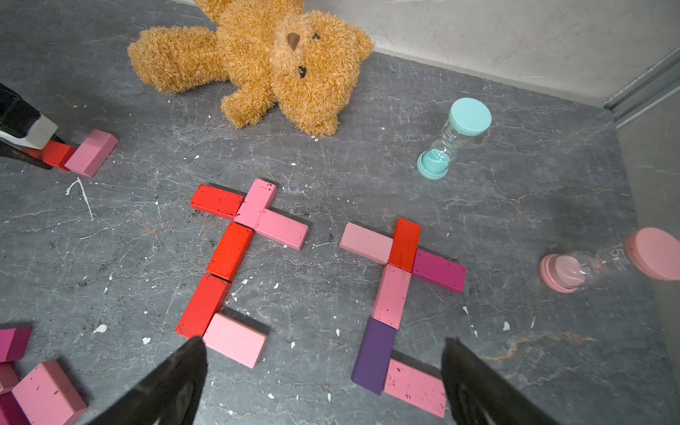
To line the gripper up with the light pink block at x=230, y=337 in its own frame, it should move 0.102 m to the left and 0.129 m down.
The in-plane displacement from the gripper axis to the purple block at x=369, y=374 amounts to 0.041 m to the right and 0.153 m down.
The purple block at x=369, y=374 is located 0.180 m from the end effector's fingertips.
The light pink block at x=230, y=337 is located 0.194 m from the end effector's fingertips.
